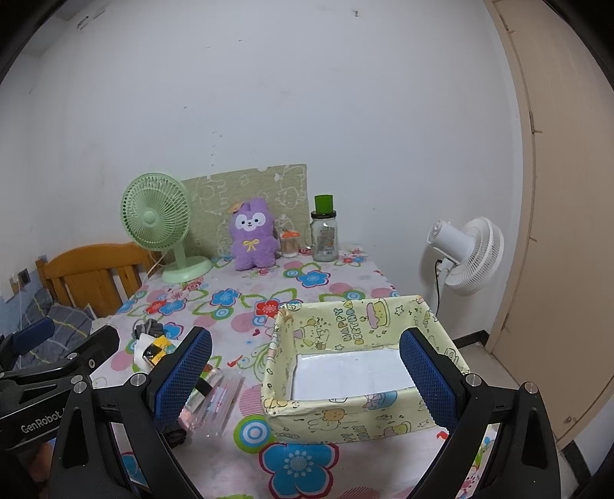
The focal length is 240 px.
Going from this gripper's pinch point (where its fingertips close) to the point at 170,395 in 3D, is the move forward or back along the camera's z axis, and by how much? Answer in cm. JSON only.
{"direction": "back", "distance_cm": 6.5}

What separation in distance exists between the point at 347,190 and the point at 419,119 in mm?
397

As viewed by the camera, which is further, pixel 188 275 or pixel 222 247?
pixel 222 247

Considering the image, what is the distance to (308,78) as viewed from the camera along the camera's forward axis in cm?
59.8

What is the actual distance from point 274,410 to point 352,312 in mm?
175

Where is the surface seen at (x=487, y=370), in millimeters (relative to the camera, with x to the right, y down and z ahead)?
(1031, 607, 936)

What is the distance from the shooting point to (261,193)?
73.5 centimetres

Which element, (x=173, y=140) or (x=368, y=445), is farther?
(x=173, y=140)

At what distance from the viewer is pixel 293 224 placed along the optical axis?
2.571 ft

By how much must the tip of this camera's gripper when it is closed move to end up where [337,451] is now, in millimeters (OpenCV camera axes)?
(34, 169, 67)

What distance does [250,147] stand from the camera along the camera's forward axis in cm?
67.4

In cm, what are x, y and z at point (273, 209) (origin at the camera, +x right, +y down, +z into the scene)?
(-10.5, -17.7, 75.8)

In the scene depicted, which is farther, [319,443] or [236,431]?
[236,431]

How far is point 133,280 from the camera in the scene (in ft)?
2.509

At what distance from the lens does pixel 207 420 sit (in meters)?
0.228

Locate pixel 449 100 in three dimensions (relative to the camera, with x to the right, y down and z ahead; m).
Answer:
(0.564, -0.636, 0.629)

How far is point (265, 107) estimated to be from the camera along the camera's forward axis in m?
0.628

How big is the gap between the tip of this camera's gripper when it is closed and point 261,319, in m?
0.334

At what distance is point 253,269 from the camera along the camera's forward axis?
26.48 inches

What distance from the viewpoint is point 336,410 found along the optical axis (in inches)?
6.63

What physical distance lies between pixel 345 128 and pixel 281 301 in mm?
577

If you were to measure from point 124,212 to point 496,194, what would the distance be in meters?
1.407

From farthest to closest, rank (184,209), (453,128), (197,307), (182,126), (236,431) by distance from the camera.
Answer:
(453,128), (182,126), (184,209), (197,307), (236,431)

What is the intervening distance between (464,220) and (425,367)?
99.4 centimetres

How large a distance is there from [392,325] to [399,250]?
1.988 feet

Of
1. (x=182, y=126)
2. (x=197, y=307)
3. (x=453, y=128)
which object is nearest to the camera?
(x=197, y=307)

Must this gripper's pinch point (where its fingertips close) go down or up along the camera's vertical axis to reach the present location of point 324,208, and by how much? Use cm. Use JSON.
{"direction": "up", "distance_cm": 18.6}
